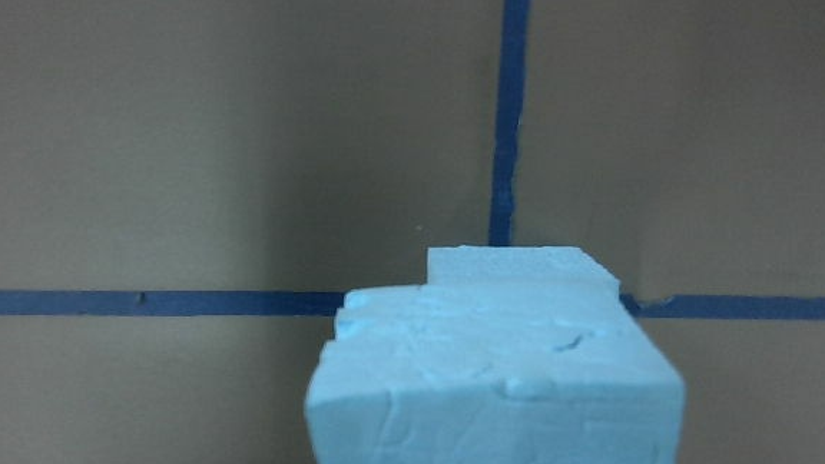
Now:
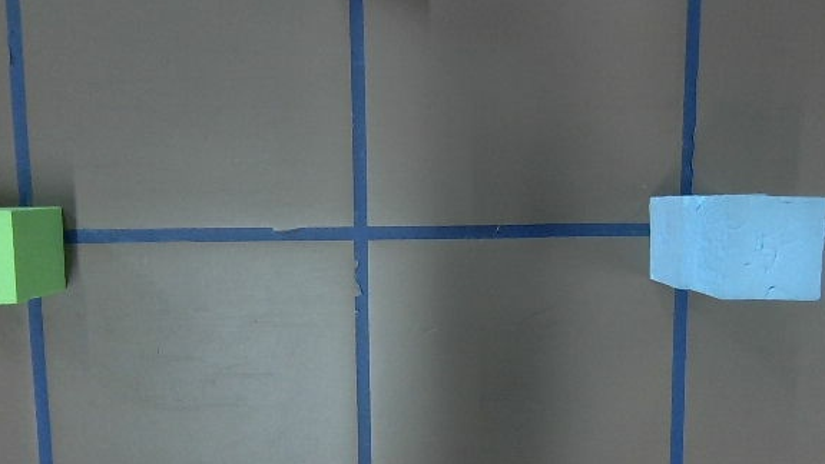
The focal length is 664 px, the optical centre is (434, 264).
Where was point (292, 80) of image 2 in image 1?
out of view
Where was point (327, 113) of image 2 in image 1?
out of view
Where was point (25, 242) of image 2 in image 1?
out of view
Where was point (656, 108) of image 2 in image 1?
[446, 74]
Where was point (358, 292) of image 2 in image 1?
out of view
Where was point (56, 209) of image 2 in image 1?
out of view
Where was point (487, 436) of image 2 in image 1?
out of view
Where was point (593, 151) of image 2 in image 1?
[323, 155]
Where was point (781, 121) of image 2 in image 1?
[688, 107]
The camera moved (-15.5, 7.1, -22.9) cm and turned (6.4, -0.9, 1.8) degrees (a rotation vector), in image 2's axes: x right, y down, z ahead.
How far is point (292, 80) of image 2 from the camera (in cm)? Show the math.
Match in image 1: out of view, so can't triangulate
Depth ≈ 47.2 cm
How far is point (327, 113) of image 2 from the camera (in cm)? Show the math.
Match in image 1: out of view, so can't triangulate
Depth ≈ 47.6 cm
